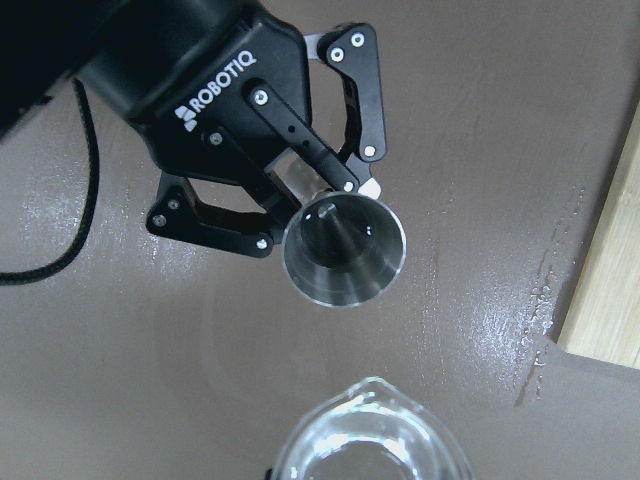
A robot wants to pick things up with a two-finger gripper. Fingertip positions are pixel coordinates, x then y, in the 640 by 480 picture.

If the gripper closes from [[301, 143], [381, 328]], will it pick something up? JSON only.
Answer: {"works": true}

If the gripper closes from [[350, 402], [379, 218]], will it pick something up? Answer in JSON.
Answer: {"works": false, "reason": "finger_hits_object"}

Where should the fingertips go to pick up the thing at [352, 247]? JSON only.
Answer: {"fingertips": [[262, 248], [424, 229]]}

